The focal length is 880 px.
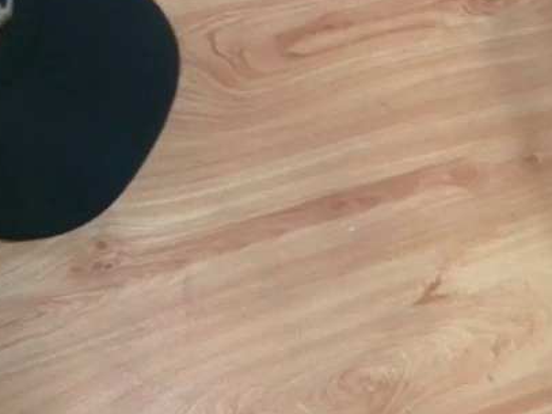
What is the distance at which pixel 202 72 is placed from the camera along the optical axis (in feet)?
1.629

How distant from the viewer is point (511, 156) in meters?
0.577

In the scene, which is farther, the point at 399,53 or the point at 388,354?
the point at 399,53

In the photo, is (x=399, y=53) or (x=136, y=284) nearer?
(x=136, y=284)

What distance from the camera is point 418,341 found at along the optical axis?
1.709 ft

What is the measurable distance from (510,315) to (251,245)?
0.550 feet

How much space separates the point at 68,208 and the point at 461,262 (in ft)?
0.787

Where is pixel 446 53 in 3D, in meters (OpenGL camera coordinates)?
(0.096, 0.088, -0.572)

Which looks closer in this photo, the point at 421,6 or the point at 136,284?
the point at 136,284

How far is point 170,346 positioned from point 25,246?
0.300 ft

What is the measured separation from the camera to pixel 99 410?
0.429 metres

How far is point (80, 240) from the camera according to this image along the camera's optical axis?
0.444 meters

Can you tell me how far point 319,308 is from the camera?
1.630 ft

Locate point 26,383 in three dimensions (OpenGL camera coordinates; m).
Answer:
(-0.122, -0.086, -0.415)

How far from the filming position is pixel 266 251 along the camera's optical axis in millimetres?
490

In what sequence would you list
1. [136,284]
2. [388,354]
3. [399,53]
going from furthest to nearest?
[399,53], [388,354], [136,284]

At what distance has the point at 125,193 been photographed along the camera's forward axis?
0.461 metres

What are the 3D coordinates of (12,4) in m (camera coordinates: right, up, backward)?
(-0.117, 0.091, -0.391)

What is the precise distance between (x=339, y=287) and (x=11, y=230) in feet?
0.613

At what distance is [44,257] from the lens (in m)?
0.433

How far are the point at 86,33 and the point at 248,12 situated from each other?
114mm

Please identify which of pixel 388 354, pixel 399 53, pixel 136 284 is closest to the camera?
pixel 136 284

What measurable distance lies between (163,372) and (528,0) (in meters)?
0.333
